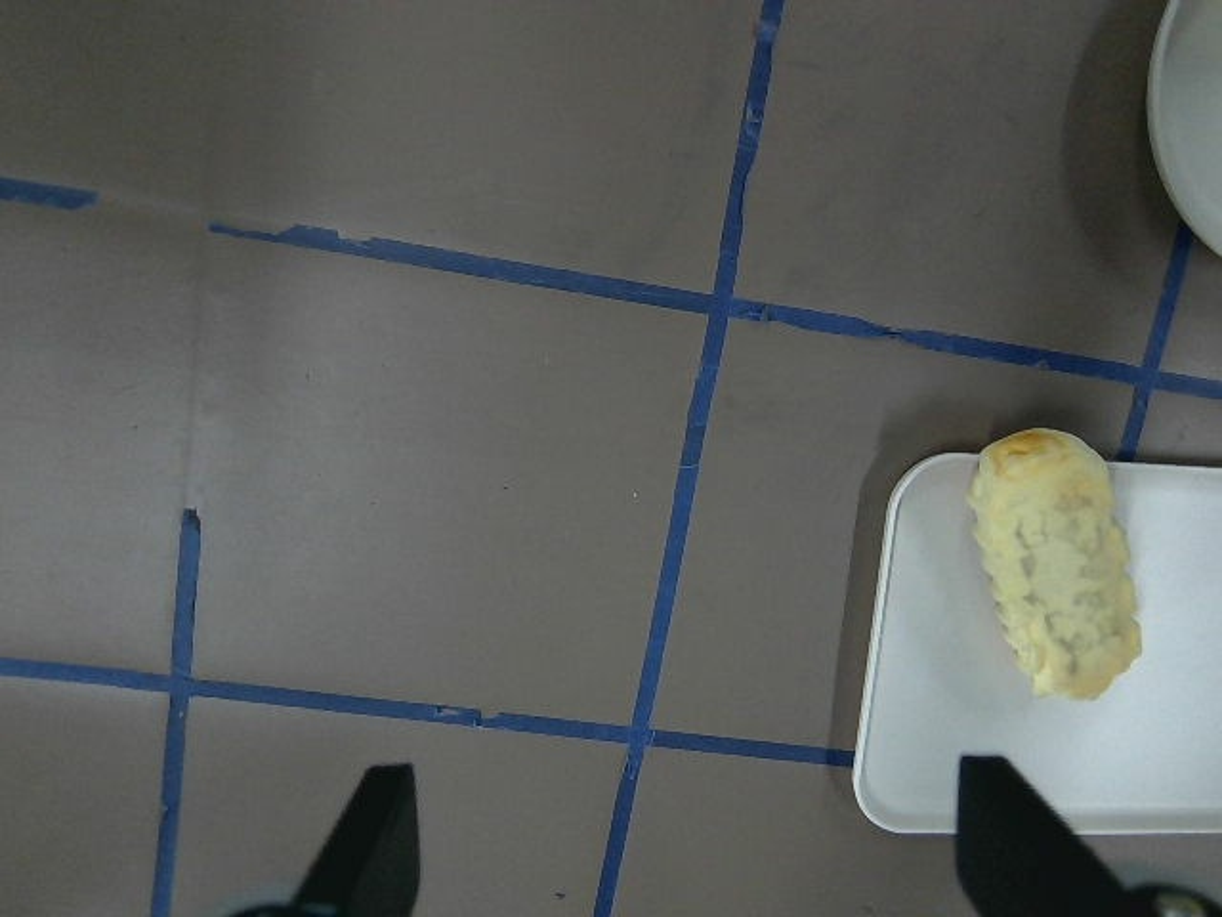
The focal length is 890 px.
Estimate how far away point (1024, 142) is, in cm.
44.2
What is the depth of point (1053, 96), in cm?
43.9
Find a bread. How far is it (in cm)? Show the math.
Position in the image: (1054, 549)
Endpoints: (991, 582), (1128, 547)
Size in the image = √((1128 - 991)² + (582 - 547)²) = 141 px
True size ≈ 6.8 cm
Distance = focal length × true size / size in the image = 890 × 6.8 / 141 = 42.9 cm
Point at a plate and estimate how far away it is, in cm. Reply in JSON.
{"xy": [1127, 763], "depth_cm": 51.4}
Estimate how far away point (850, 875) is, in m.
0.516
